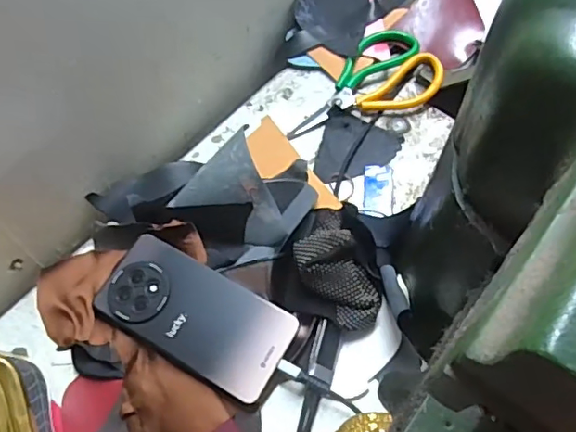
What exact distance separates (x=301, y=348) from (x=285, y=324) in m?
0.02

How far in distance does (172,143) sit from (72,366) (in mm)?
251

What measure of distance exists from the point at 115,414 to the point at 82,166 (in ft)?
0.70

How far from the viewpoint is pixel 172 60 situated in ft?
1.65

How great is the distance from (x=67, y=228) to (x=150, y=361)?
16.7cm

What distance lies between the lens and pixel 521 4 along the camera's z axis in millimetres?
239

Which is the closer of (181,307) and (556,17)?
(556,17)

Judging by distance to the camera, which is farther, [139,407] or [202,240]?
[202,240]

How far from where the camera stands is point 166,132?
56.5 cm

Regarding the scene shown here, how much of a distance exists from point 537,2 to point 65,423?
425mm

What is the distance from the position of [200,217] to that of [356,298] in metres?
0.15

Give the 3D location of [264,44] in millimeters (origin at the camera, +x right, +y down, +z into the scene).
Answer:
(-26, -195, 621)

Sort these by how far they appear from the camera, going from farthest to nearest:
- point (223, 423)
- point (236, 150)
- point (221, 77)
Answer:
point (221, 77)
point (236, 150)
point (223, 423)

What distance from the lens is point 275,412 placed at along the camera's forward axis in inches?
17.11

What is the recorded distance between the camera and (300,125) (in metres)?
0.57

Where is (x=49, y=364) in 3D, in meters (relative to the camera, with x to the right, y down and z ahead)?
(-0.196, 0.122, 0.448)

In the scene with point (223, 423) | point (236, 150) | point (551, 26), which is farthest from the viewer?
point (236, 150)

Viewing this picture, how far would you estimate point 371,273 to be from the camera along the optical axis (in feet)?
1.48

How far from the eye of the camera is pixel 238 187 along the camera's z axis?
46.9 centimetres

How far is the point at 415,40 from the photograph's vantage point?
1.973ft

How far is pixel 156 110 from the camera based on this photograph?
52.6 centimetres

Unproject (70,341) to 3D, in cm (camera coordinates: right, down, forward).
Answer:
(-18.1, 10.4, 45.4)
